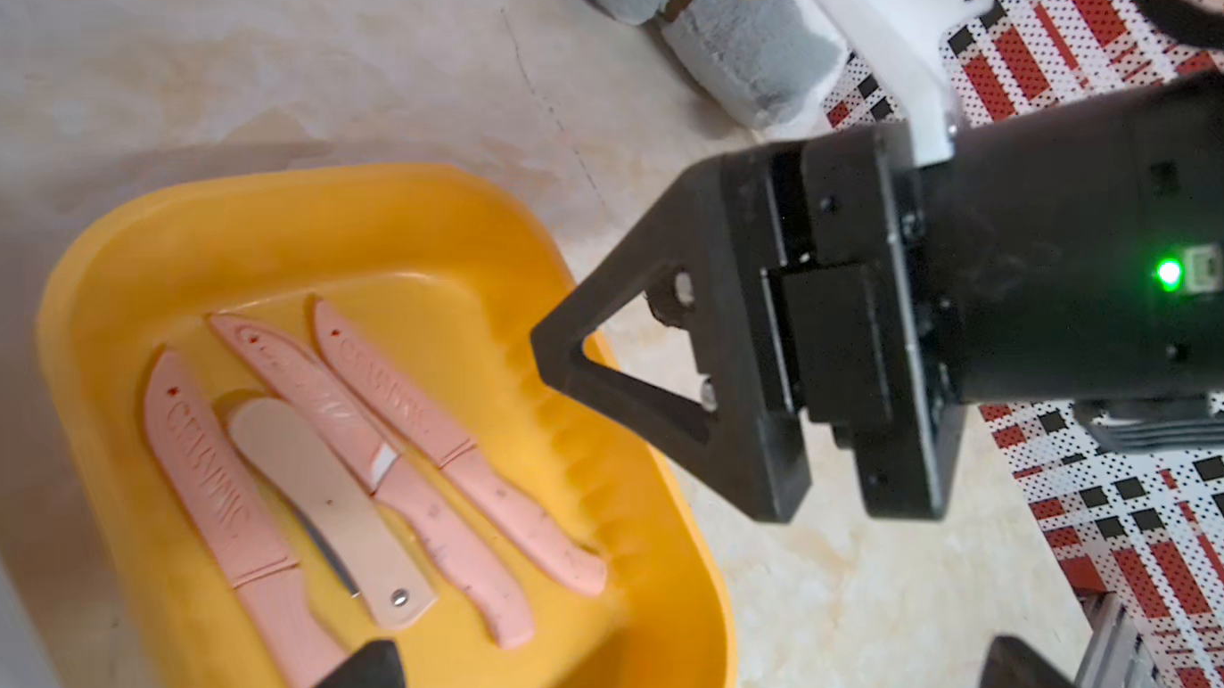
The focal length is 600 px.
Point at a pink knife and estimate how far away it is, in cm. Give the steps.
Position in the image: (356, 360)
Edge pixels: (313, 318), (600, 592)
Apparent span = √((600 - 313)² + (592 - 318)²) = 397 px
Physical span ≈ 16.9 cm
Distance = focal length × physical span / apparent span = 600 × 16.9 / 397 = 25.5 cm
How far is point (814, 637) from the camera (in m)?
0.351
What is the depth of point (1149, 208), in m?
0.097
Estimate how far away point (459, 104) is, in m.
0.346
